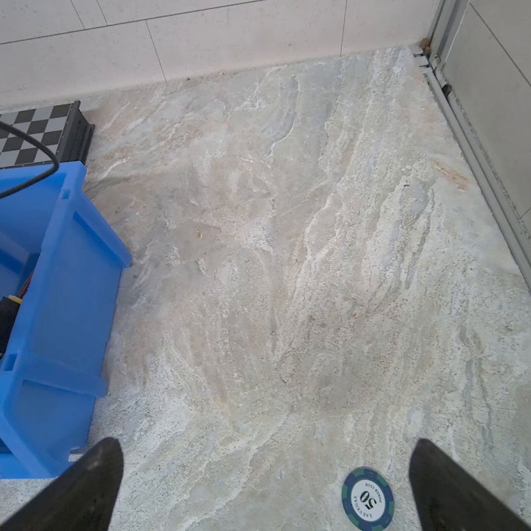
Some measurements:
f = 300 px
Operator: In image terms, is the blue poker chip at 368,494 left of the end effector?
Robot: no
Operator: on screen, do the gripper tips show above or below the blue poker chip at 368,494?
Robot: above
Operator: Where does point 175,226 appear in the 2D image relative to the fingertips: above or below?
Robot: above
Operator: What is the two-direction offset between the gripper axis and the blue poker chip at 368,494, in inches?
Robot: 3.4 right and 6.5 down
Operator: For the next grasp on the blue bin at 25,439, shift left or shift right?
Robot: left
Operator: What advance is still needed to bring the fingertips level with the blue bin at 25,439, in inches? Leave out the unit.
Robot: 3.0
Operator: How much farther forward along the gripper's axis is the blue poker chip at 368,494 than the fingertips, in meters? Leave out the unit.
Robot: 0.077
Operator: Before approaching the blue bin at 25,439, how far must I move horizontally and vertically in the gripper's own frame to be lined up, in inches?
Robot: 6.4 left and 3.8 down
